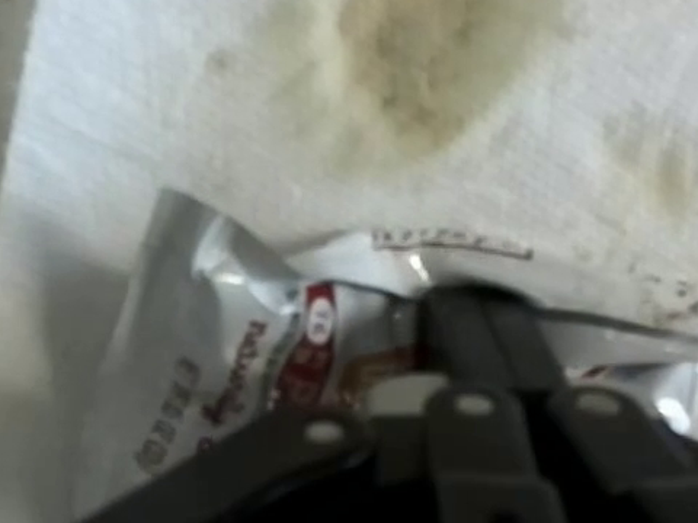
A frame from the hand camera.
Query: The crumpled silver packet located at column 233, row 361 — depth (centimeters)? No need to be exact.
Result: About 16 centimeters.
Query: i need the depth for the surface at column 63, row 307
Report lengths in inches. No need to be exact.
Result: About 6 inches.
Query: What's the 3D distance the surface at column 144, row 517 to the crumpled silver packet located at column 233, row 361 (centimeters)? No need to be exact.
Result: About 5 centimeters.
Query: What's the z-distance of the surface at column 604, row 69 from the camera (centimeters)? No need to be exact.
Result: About 16 centimeters.
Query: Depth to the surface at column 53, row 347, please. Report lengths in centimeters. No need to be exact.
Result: About 16 centimeters.
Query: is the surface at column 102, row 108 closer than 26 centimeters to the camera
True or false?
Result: True.
